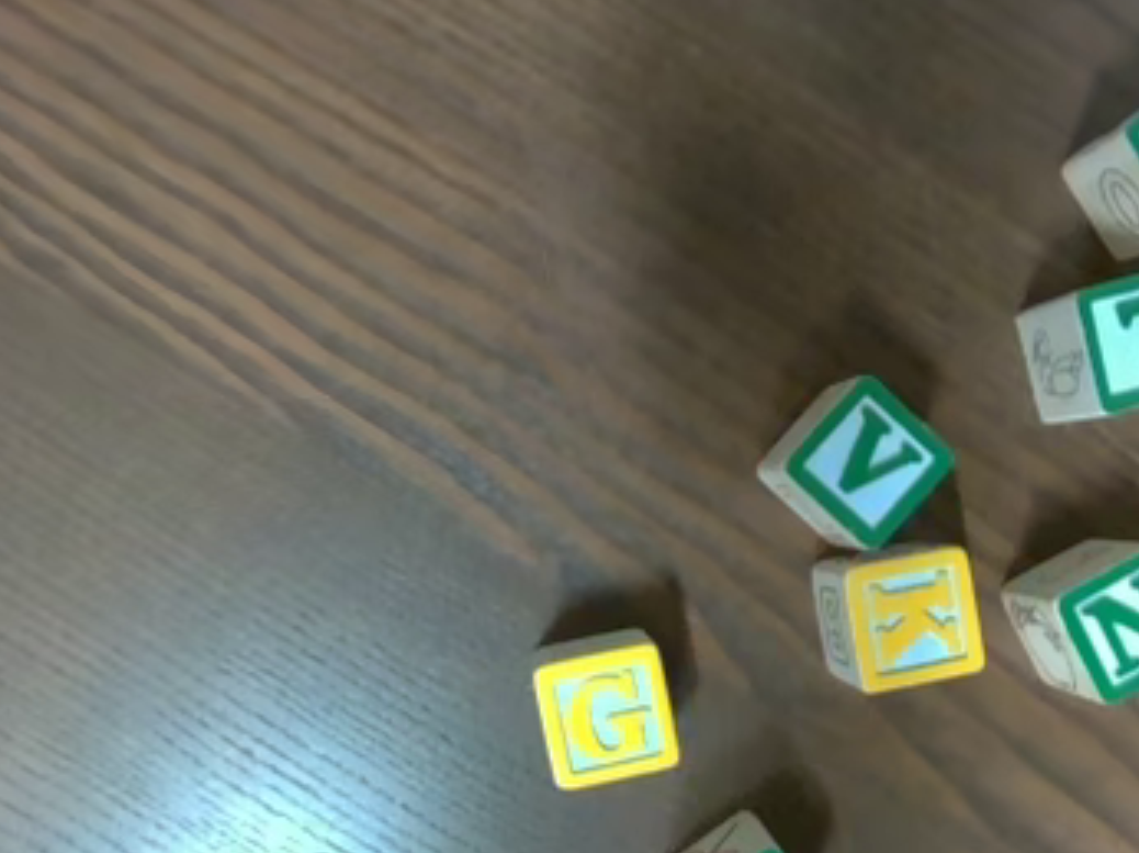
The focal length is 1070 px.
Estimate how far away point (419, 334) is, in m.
0.274
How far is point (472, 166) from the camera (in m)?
0.272
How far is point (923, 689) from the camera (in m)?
0.284
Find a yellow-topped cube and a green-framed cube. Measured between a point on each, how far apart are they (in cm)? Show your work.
Yellow-topped cube: pixel (600, 693), depth ≈ 25.1 cm
Green-framed cube: pixel (857, 462), depth ≈ 24.9 cm
Offset across the image ≈ 8.0 cm
Depth offset = 25.1 - 24.9 = 0.2 cm
Distance = sqrt(offset across the image^2 + depth offset^2) = sqrt(8.0^2 + 0.2^2) = 8.0 cm
